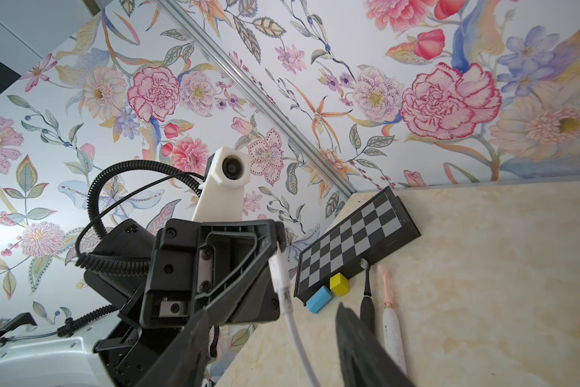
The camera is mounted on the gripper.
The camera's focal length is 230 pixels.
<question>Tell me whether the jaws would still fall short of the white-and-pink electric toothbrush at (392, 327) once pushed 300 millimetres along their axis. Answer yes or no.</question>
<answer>No.</answer>
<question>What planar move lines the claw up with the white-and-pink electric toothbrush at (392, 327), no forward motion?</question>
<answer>Right by 179 millimetres / down by 239 millimetres.</answer>
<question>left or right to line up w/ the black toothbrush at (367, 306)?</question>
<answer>Right.</answer>
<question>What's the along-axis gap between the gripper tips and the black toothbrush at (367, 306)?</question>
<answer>214 millimetres.</answer>
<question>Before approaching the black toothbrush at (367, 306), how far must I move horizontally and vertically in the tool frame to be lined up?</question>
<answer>Right by 160 millimetres / down by 255 millimetres.</answer>
